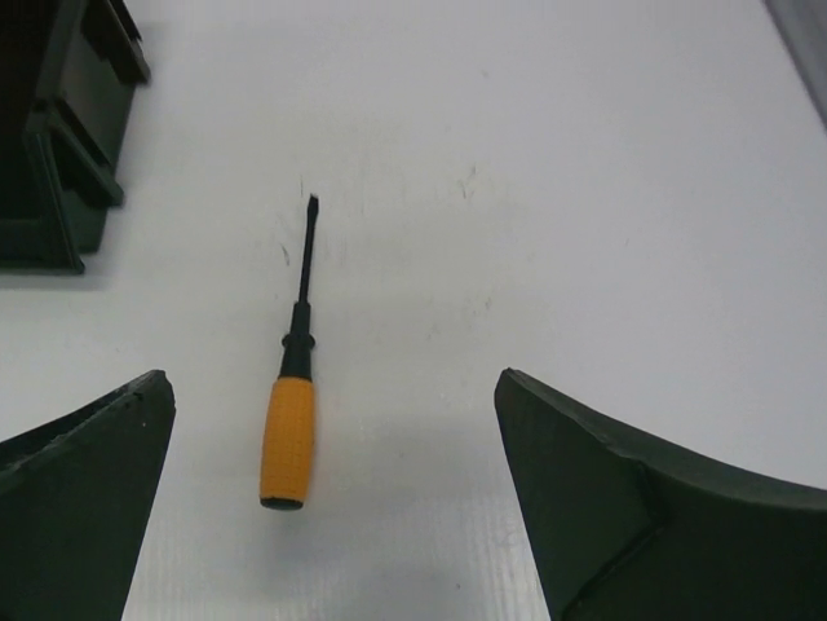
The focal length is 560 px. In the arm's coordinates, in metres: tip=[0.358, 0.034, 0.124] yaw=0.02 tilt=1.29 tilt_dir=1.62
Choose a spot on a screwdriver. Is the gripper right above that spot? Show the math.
Screwdriver: pixel (288, 427)
Going straight down, the gripper lands at: (359, 448)
Gap right in the image ≈ -0.029 m
Gap up in the image ≈ 0.006 m
Image right, in the arm's axes = (cos(yaw), sin(yaw)) = (cos(0.02), sin(0.02)) = (1.000, 0.020)
Image up, in the arm's axes = (-sin(yaw), cos(yaw)) = (-0.020, 1.000)
Move = gap right × image right + gap up × image up = -0.029 × (1.000, 0.020) + 0.006 × (-0.020, 1.000) = (-0.029, 0.005) m
New position = tip + move = (0.358, 0.034) + (-0.029, 0.005) = (0.329, 0.039) m
Distance to move = √((-0.029)² + 0.005²) = 0.029 m
Lined up (within 0.02 m)? 0.029 ≥ 0.02, so no
